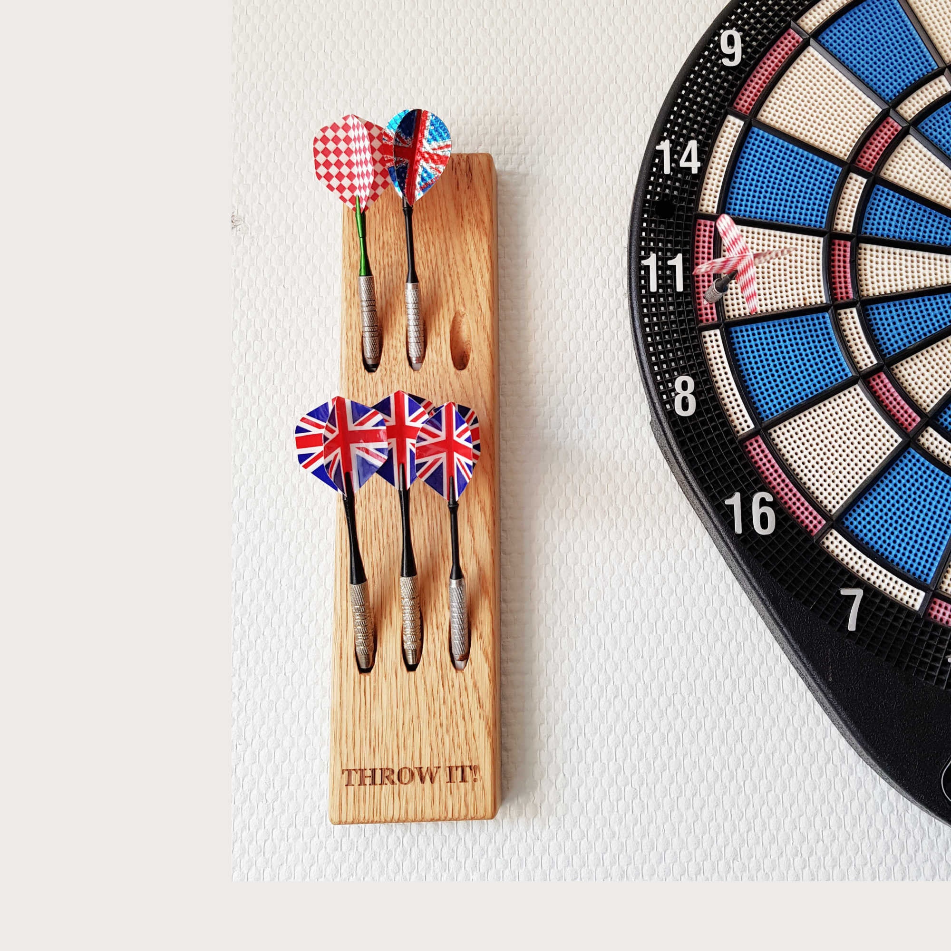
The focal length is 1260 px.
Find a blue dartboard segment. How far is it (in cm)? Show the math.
Location: (787, 360)
Edges: (739, 370), (840, 350)
Span in the image = sqrt((840 - 739)**2 + (370 - 350)**2) = 103 px
True span ~ 5.5 cm
Distance from the camera = focal length * true span / span in the image = 1260 * 5.5 / 103 = 67.3 cm
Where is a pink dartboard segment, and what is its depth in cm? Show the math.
Location: (702, 277)
Edges: (703, 218), (703, 322)
Span in the image = 322 - 218 = 104 px
True span ~ 5.5 cm
Distance from the camera = focal length * true span / span in the image = 1260 * 5.5 / 104 = 66.6 cm
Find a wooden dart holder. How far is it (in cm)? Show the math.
Location: (430, 702)
Edges: (411, 820), (453, 155)
Span in the image = sqrt((453 - 411)**2 + (820 - 155)**2) = 666 px
True span ~ 35.3 cm
Distance from the camera = focal length * true span / span in the image = 1260 * 35.3 / 666 = 66.8 cm
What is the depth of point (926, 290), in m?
0.674
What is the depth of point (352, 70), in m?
0.714
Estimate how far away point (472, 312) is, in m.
0.680
